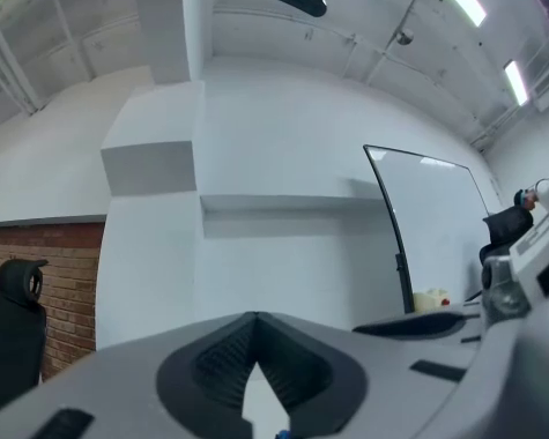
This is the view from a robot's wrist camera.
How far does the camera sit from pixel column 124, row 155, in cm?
52.9 centimetres

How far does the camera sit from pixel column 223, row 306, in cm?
68.3 centimetres

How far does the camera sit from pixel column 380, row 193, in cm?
94.6 centimetres

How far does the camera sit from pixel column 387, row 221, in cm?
108.4 centimetres

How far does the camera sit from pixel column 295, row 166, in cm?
86.8 centimetres

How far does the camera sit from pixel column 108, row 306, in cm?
42.2 centimetres

